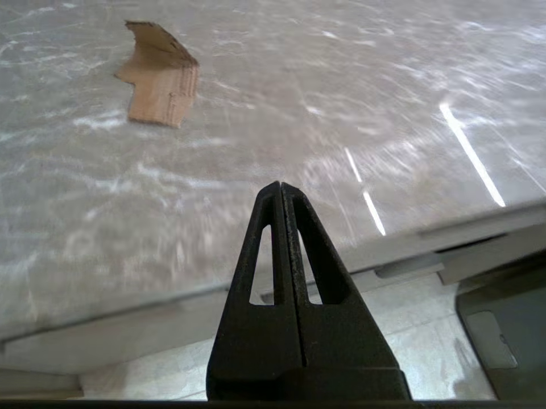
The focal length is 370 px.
(1) Please report the distance between the lens and the grey marble counter near 55,187. Use centimeters. Answer in a sentence.
Solution: The grey marble counter near 55,187 sits 25 centimeters from the camera.
(2) How far back from the lens is the surface at 133,120 (centimeters)? Answer in a sentence.
Solution: The camera is separated from the surface at 133,120 by 29 centimeters.
(3) depth check: the surface at 540,157 vs the surface at 128,128, which is farther
Answer in a sentence.
Solution: Of the pair the surface at 540,157 and the surface at 128,128, the one farther out is the surface at 540,157.
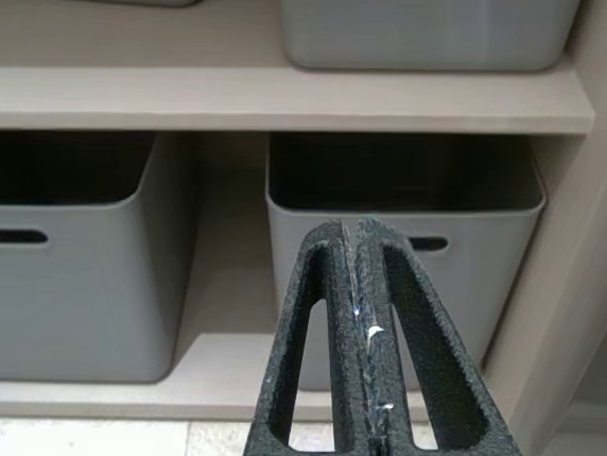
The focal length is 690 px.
(4) Please report the distance between the lens and the surface at 301,114. Use centimeters. Tell me briefly.
Solution: The surface at 301,114 sits 54 centimeters from the camera.
(5) How far back from the lens is the surface at 183,230 (centimeters)? Answer in a sentence.
Solution: The camera is separated from the surface at 183,230 by 88 centimeters.
(6) depth check: the surface at 202,357 vs the surface at 530,337, which is farther
Answer in a sentence.
Solution: Of the pair the surface at 202,357 and the surface at 530,337, the one farther out is the surface at 202,357.
